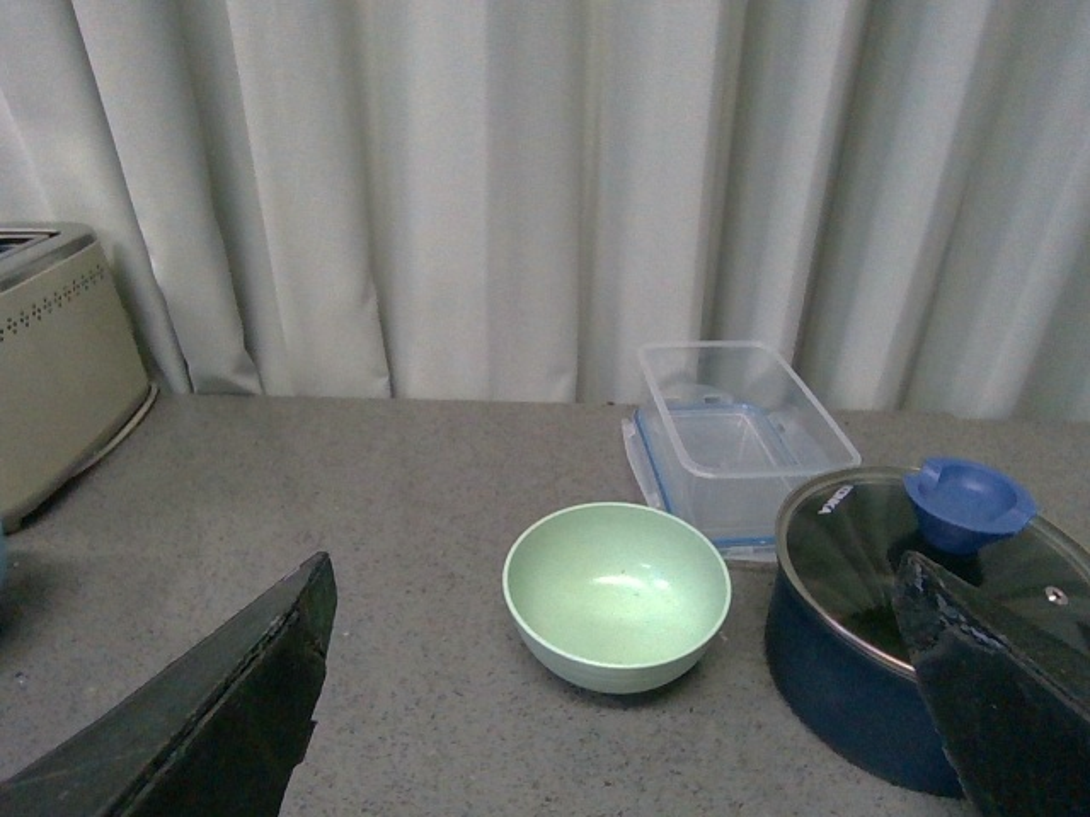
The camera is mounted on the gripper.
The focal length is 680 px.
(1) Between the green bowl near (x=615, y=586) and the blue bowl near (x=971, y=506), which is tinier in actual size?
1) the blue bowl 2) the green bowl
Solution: 1
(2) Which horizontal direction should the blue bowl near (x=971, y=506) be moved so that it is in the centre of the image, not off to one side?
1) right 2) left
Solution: 2
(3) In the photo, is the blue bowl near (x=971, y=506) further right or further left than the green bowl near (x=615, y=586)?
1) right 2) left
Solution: 1
